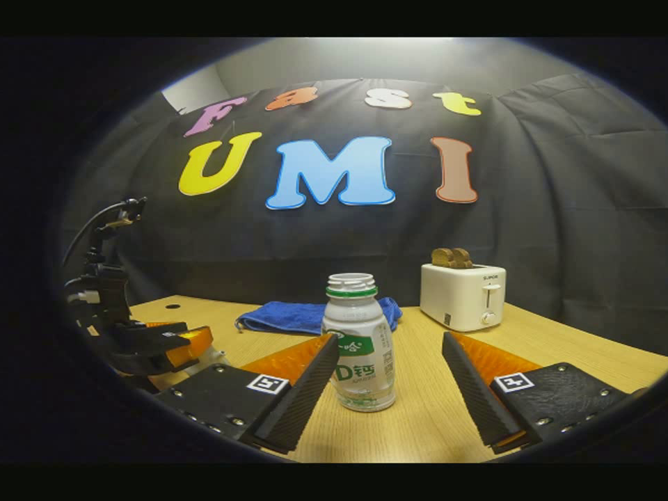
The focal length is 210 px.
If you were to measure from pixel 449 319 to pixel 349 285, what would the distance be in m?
0.311

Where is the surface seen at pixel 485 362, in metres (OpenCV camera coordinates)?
(0.078, 0.068, 0.074)

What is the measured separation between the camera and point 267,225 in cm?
62.0

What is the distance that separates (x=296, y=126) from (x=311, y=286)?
623 mm

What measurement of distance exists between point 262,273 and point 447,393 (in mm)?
598

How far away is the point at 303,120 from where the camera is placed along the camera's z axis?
1.957 ft

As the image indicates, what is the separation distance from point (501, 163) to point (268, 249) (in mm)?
858

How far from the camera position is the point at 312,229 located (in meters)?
0.595

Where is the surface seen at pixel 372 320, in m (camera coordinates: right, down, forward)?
(0.030, 0.063, 0.159)

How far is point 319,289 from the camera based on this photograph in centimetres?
60.1

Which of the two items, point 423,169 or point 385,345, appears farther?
point 423,169

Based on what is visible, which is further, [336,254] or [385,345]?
[336,254]

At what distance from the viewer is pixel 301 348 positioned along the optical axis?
11.8 centimetres

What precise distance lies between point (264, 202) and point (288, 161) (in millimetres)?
162

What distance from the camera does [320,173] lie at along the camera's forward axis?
57.9 cm

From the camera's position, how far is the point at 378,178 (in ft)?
1.825

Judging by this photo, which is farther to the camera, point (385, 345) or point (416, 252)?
point (416, 252)

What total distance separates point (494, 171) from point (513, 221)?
21.0 centimetres

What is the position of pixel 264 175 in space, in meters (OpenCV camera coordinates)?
(-0.240, -0.279, 0.621)

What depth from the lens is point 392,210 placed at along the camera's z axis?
1.836ft

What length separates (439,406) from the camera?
0.141 meters
